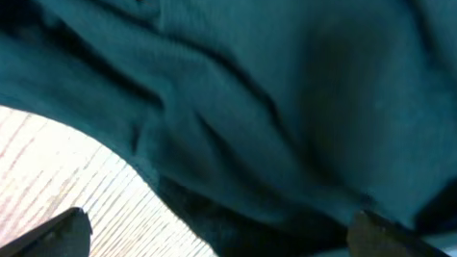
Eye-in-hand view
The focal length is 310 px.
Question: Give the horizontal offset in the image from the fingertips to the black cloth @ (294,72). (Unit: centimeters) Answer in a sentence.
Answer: Measured sideways from the fingers, the position of the black cloth is 3.5 centimeters right.

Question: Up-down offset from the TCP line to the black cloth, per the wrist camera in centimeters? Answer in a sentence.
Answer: The gripper's vertical error to the black cloth, expressed in its own frame, is 2.8 centimeters up.

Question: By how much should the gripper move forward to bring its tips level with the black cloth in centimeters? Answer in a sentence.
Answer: Ignoring sideways offset, the black cloth is ahead of the fingertips along the gripper's pointing direction by 6.6 centimeters.

